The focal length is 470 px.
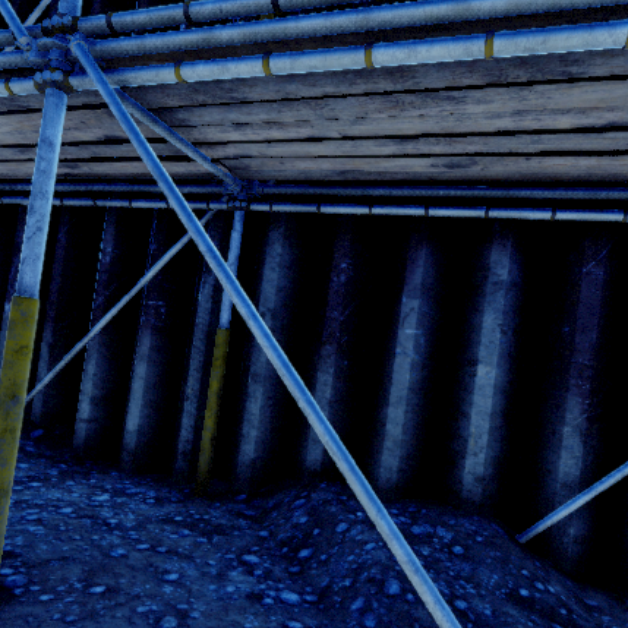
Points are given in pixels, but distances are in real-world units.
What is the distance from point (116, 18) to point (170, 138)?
76cm

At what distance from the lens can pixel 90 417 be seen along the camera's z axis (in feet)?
12.4

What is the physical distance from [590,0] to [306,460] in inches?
105

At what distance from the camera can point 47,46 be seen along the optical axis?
6.29 ft

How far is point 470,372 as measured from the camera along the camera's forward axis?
9.27 ft

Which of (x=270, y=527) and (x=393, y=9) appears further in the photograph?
(x=270, y=527)

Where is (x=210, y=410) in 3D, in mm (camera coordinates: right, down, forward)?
(-712, 672, 3206)

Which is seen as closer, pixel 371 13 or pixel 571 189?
pixel 371 13

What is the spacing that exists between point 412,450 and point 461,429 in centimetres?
34

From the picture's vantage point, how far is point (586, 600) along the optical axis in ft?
7.40

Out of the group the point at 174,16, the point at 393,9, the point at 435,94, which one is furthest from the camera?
the point at 435,94

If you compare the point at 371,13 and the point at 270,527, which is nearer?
the point at 371,13

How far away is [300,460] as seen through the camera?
3.16 metres

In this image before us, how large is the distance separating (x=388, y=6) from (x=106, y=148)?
222 cm

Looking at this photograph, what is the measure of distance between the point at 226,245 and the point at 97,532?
2044 mm

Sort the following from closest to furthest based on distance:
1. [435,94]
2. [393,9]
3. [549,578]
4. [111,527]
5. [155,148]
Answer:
[393,9] < [435,94] < [549,578] < [111,527] < [155,148]

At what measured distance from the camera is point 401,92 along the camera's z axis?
1953 millimetres

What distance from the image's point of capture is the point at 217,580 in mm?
2130

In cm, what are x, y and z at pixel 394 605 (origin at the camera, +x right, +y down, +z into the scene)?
(35, 126, 195)

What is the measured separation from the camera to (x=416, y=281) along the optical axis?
9.75 feet

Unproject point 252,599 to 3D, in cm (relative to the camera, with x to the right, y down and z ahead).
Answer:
(-27, 126, 200)

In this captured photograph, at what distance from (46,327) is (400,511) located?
325cm

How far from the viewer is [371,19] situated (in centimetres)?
149
